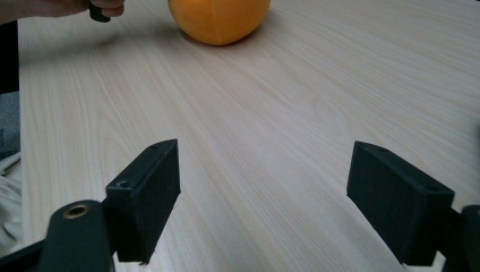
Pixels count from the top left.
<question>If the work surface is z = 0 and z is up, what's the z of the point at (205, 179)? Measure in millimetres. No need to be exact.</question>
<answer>0</answer>
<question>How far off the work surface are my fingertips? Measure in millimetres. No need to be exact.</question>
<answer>66</answer>
